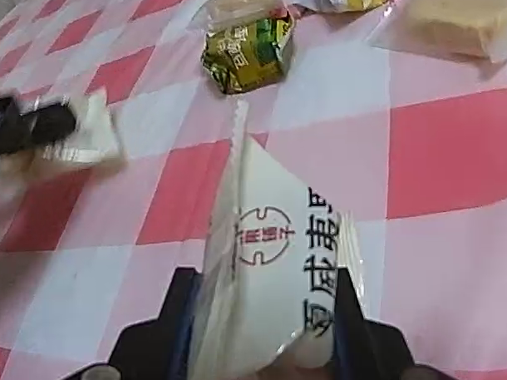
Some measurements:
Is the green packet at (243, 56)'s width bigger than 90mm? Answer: no
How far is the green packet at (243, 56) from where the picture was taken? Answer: around 248mm
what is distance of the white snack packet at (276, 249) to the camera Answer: around 114mm
